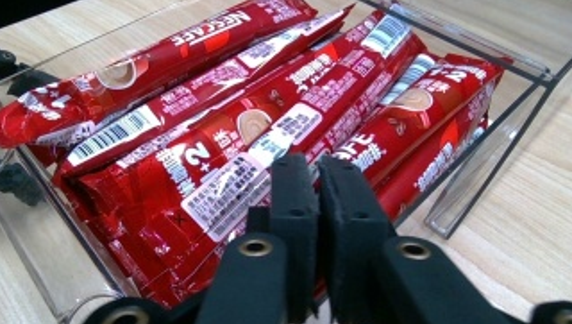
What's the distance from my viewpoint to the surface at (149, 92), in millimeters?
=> 148 mm or so.
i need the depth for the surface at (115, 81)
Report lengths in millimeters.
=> Roughly 138 mm.
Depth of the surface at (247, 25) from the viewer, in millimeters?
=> 169 mm, roughly.
